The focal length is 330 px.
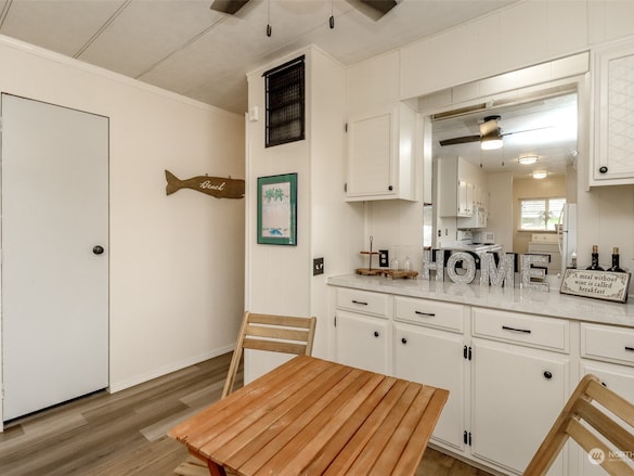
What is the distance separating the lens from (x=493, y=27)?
1.97m

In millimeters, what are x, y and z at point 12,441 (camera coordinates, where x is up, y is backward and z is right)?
(-1299, -2113, -1940)

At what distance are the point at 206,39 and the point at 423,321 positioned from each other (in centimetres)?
236

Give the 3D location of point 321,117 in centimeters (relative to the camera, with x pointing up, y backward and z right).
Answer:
(88, -239, 3)

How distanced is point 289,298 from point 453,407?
1247mm

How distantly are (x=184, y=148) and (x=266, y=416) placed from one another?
2856 mm

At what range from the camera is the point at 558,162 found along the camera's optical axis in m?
1.98

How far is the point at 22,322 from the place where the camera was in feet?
7.57

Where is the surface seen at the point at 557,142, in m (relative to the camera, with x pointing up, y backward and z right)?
(0.59, -1.99, 1.49)

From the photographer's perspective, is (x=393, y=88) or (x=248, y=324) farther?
(x=393, y=88)

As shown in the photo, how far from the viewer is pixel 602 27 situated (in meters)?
1.67

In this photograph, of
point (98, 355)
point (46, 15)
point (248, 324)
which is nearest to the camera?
point (248, 324)

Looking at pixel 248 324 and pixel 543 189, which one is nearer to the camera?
pixel 248 324

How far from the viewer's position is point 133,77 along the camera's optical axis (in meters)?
2.82

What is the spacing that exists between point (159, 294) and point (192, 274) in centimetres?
36

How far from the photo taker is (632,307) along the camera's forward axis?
1.51 m

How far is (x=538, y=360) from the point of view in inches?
62.1

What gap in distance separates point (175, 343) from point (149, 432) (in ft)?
3.39

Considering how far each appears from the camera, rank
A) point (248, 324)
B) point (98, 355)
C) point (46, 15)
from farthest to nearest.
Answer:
1. point (98, 355)
2. point (46, 15)
3. point (248, 324)

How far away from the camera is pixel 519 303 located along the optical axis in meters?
1.65

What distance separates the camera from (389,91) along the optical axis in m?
2.41

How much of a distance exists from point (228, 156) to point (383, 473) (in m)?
3.36

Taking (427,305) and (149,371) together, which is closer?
(427,305)
